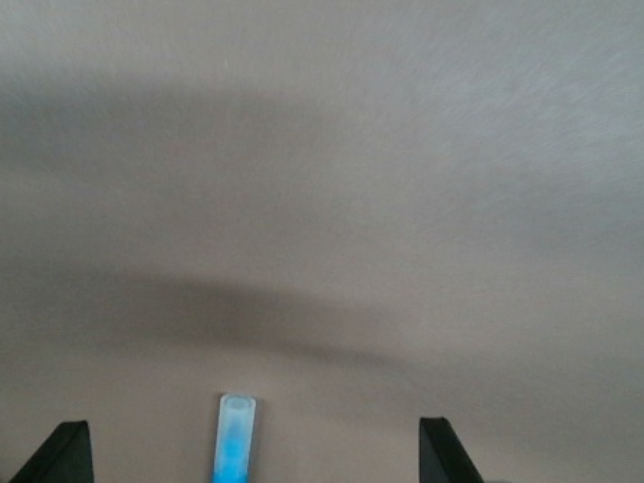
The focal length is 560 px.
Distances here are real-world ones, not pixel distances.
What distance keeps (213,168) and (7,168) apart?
3.33 inches

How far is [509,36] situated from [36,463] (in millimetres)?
205

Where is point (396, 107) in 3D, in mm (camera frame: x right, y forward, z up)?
(28, 215, 52)

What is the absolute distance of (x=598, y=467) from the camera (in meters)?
0.255

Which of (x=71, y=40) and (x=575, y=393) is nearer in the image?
(x=71, y=40)

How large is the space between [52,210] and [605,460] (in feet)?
0.862

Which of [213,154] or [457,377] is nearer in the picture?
[213,154]

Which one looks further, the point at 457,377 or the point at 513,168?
the point at 457,377

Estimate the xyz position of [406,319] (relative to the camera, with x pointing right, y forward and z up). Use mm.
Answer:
(35, 237, -33)

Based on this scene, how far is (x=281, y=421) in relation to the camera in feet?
0.813

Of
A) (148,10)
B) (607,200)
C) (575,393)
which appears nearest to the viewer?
(148,10)

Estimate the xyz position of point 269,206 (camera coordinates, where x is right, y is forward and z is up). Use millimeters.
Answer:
(-21, 224, 14)

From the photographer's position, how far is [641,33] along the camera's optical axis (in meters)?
0.210

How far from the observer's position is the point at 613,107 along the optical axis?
0.711 feet

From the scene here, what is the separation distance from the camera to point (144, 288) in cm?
23.1

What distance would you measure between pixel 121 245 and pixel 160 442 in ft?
0.304

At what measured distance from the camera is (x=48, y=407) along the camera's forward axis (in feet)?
0.803

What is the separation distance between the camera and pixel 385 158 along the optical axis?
0.722 feet

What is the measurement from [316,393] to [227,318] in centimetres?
5.1

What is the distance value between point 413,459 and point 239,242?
0.410 feet

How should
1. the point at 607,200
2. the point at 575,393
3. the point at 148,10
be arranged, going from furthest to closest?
the point at 575,393 > the point at 607,200 > the point at 148,10

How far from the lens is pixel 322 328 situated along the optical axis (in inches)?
9.33

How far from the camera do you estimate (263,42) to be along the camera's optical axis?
20.8 cm
